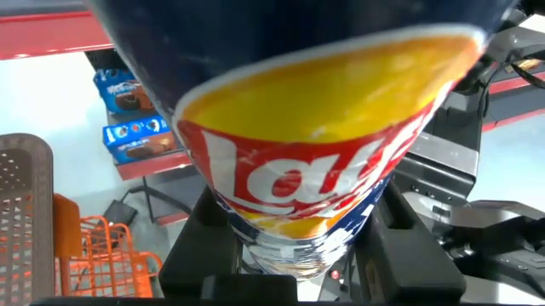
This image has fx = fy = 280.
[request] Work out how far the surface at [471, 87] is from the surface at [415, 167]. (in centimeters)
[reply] Around 19.4 cm, point to point.
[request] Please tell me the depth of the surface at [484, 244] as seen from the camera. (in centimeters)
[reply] About 34.3 cm from the camera.
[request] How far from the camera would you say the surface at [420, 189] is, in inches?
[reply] Roughly 17.6 in from the viewpoint.
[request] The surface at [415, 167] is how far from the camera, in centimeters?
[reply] About 45.2 cm.
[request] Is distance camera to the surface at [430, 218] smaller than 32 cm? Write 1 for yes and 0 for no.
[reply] 0
